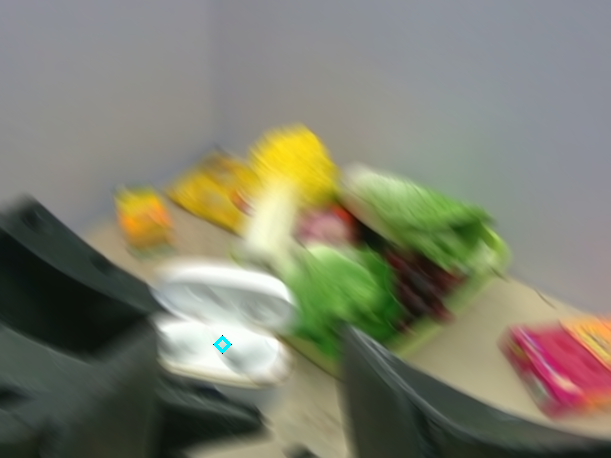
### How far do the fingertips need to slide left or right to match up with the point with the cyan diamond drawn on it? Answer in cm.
Should be 1 cm to the left.

